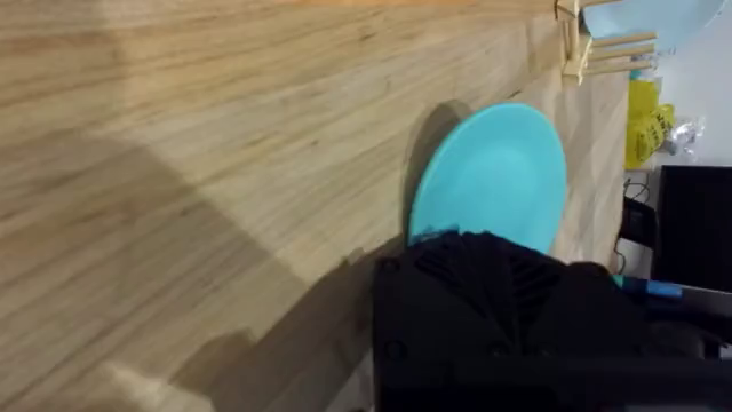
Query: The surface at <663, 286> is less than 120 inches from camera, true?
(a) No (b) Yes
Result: b
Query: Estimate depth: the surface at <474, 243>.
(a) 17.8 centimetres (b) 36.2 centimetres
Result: a
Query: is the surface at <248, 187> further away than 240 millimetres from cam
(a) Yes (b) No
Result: b
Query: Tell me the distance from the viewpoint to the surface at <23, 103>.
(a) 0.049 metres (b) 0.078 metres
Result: b
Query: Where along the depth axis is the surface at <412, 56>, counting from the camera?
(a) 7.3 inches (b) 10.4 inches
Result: a
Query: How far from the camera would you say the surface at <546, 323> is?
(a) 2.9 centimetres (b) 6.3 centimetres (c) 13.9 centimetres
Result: c
